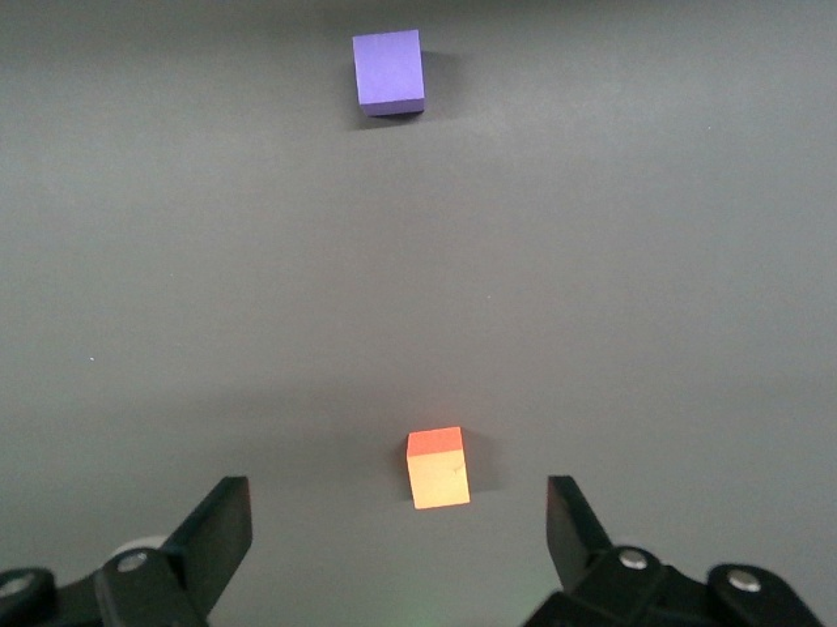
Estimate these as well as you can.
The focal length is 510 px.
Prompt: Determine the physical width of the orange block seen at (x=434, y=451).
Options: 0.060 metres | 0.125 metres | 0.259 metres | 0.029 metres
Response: 0.060 metres

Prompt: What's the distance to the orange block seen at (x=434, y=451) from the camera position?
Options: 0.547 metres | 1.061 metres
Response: 0.547 metres

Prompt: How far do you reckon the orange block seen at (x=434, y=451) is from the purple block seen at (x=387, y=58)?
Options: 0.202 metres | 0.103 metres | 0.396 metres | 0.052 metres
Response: 0.396 metres

